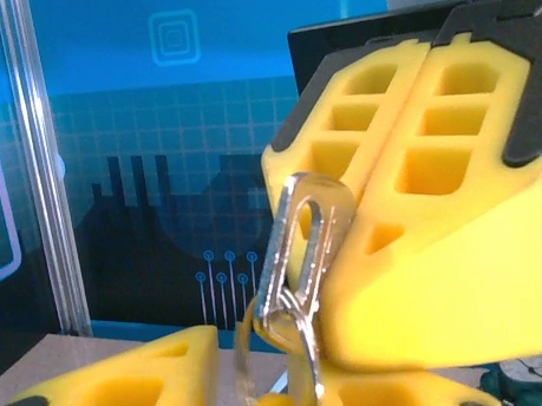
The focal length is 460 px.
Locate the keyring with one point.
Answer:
(308, 384)

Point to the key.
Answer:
(295, 250)

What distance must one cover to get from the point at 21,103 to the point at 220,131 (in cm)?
32.3

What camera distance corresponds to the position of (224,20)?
24.85 inches

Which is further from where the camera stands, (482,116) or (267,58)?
(267,58)

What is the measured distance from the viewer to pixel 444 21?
10.9 centimetres

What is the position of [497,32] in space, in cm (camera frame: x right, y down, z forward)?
(4.3, -3.3, 8.9)

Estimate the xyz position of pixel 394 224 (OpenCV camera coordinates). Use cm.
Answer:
(1.8, 0.3, 6.8)

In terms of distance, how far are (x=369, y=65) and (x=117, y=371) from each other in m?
0.076

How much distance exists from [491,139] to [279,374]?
63.4 cm

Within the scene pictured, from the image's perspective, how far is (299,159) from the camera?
0.284 ft

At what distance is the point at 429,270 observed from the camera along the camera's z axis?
64mm

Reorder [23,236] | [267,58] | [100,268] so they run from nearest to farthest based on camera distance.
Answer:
[267,58], [23,236], [100,268]

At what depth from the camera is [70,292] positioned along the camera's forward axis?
31.74 inches

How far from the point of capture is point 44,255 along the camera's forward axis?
0.774 metres

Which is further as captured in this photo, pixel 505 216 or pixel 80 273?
pixel 80 273

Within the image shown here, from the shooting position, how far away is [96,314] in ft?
2.760

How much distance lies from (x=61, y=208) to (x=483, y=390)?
67.9cm

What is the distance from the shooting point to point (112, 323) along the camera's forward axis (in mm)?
834
